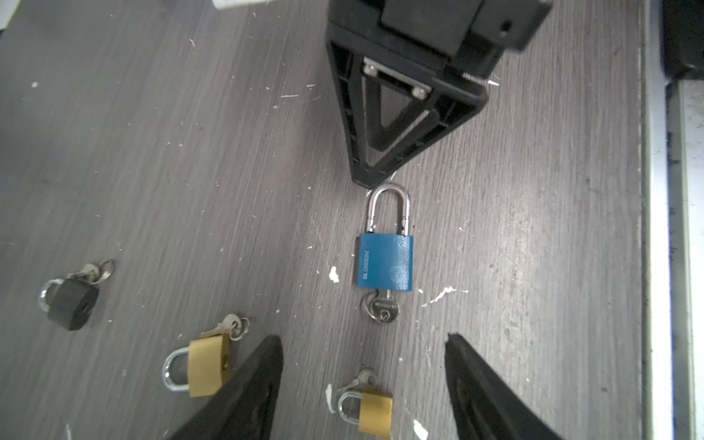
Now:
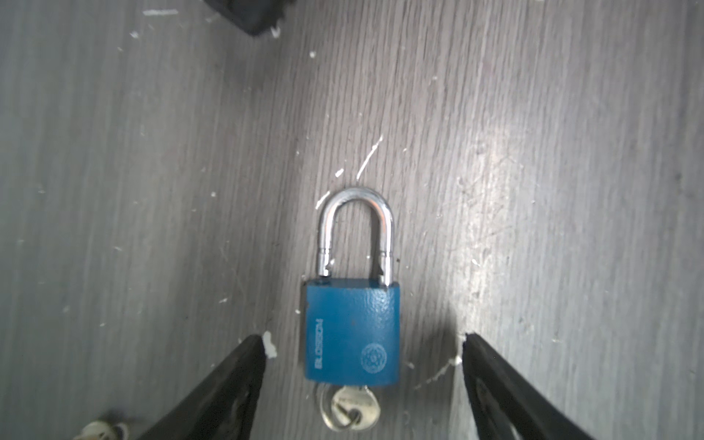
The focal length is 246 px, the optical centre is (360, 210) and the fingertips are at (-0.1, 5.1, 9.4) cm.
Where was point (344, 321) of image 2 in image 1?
[380, 252]
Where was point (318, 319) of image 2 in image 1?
[366, 251]
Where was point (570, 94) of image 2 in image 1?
[516, 134]
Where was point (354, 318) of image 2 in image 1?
[386, 251]
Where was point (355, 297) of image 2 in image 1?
[387, 239]
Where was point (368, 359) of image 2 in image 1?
[393, 274]
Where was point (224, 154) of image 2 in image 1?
[317, 166]
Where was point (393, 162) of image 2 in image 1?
[411, 171]
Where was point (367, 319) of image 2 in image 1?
[394, 252]
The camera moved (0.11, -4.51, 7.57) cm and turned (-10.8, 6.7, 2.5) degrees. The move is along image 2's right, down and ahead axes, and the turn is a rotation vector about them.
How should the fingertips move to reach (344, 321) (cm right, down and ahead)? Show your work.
Same point in image 1: (380, 252)
Lens distortion: small
Without the rotation = (380, 252) rotated by (10.8, -6.7, -2.5) degrees = (352, 205)
Shift in y = 205 - 321 = -116 px
Pixels from centre = 205 - 210 = -5 px
Depth = (focal length × move down - pixels from centre × move ahead) / shift = (246 × (-4.51) - (-5) × 7.57) / (-116) = (-1109.46 - (-37.85)) / (-116) = -1071.61 / (-116) = 9.2 cm
Right of the camera ≈ -0.6 cm
Down from the camera ≈ 3.9 cm
From the fingertips = (right, down, depth) - fingertips = (-0.6, 3.9, 9.2) - (-0.1, 5.1, 9.4) = (-0.5, -1.2, -0.2) cm
Is that point where the fingertips would close? maybe
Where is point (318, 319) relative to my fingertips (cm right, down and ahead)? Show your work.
Same point in image 1: (366, 251)
Lens distortion: small
Without the rotation = (366, 251) rotated by (10.8, -6.7, -2.5) degrees = (338, 205)
Shift in y = 205 - 319 = -114 px
Pixels from centre = 205 - 210 = -5 px
Depth = (focal length × move down - pixels from centre × move ahead) / shift = (246 × (-4.51) - (-5) × 7.57) / (-114) = (-1109.46 - (-37.85)) / (-114) = -1071.61 / (-114) = 9.4 cm
Right of the camera ≈ -1.6 cm
Down from the camera ≈ 3.9 cm
From the fingertips = (right, down, depth) - fingertips = (-1.6, 3.9, 9.4) - (-0.1, 5.1, 9.4) = (-1.5, -1.2, 0.0) cm
Is that point where the fingertips would close? maybe
